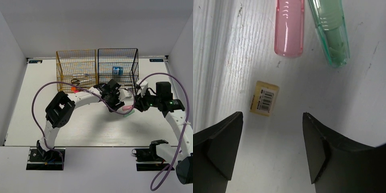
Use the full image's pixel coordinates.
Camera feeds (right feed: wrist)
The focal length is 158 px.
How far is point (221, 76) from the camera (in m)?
0.164
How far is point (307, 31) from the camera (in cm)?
15.3
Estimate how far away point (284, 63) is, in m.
0.161
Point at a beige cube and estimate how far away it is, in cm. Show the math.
Location: (264, 98)
Edges: (260, 114), (268, 83)
Span in pixels = sqrt((268 - 260)^2 + (114 - 83)^2) = 32 px
True span ≈ 3.4 cm
Depth = focal length * true span / span in pixels = 158 * 3.4 / 32 = 16.8 cm
